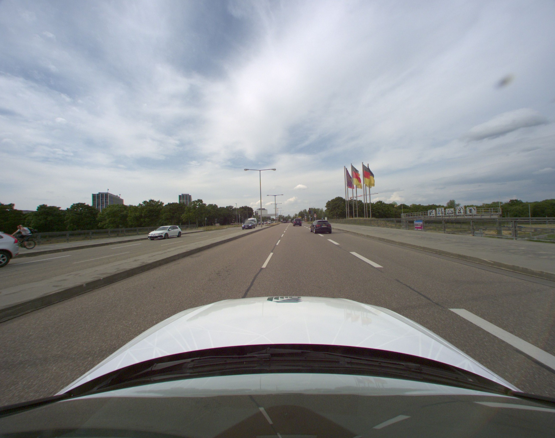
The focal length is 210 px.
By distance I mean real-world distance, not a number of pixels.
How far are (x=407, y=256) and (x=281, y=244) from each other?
6501mm

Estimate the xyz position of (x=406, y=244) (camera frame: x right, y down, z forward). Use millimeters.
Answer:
(6675, 1406, 11126)

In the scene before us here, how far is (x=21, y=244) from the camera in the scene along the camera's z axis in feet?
32.8

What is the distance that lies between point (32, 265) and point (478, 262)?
1758 cm

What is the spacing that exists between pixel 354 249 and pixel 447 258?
350cm

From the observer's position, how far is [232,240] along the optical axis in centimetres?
1538

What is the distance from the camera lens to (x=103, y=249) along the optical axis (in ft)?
49.5

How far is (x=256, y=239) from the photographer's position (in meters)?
16.1

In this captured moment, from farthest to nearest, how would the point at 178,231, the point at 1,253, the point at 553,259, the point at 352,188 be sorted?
the point at 352,188
the point at 178,231
the point at 1,253
the point at 553,259

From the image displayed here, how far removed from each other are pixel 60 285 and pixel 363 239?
566 inches

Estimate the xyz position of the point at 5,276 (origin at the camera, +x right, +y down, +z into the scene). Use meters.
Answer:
(-9.13, 1.91, 6.86)

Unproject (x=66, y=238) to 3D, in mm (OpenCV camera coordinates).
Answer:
(-20083, 1888, 19444)

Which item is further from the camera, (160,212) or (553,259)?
(160,212)

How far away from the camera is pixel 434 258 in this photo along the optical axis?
7459mm

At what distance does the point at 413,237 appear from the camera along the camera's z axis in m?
12.9

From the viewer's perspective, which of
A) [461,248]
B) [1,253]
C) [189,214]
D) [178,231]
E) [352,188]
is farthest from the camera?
[352,188]

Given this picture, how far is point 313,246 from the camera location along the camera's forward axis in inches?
436

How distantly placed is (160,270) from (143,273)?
17.6 inches

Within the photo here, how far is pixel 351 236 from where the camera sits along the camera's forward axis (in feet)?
56.2

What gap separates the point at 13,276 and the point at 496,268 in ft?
48.6

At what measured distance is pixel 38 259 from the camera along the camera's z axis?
11.2 meters

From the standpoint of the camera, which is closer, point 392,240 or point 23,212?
point 392,240

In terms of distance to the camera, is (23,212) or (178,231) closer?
(178,231)
